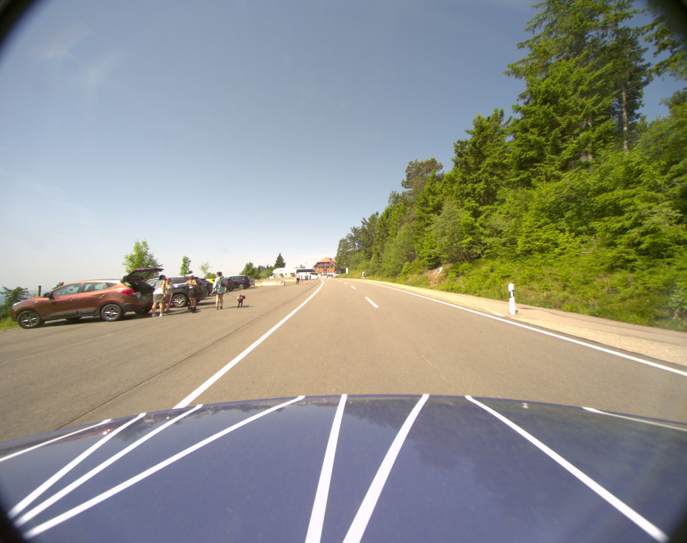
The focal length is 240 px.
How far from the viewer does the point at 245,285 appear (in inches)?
1087

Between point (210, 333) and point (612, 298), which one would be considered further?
point (612, 298)

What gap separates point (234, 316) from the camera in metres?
9.87

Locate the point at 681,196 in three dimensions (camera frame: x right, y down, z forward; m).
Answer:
(10.94, -2.51, 7.84)

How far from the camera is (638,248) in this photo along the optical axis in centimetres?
865

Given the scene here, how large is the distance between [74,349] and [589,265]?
16.4m

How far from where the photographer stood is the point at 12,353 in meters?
6.05

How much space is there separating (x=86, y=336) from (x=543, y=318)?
1476 cm

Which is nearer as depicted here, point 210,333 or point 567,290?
point 210,333

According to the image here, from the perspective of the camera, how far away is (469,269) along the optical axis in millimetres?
18539

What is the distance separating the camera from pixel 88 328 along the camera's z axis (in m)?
8.90

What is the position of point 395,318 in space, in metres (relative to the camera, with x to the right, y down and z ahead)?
(1.78, 1.54, 8.49)

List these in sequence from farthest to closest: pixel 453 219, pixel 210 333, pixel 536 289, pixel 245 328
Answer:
pixel 453 219, pixel 536 289, pixel 245 328, pixel 210 333

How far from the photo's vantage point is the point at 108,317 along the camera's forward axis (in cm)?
913

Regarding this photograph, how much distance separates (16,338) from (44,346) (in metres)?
2.99

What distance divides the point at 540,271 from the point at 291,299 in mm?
13721

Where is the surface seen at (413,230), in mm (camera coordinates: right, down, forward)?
(9982, -6309, 35122)

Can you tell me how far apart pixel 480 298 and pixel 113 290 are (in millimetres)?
17350

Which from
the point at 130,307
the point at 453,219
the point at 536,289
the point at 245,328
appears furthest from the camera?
the point at 453,219

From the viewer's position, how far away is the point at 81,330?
8571 mm

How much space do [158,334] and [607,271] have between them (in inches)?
622

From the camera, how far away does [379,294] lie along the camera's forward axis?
56.1 ft
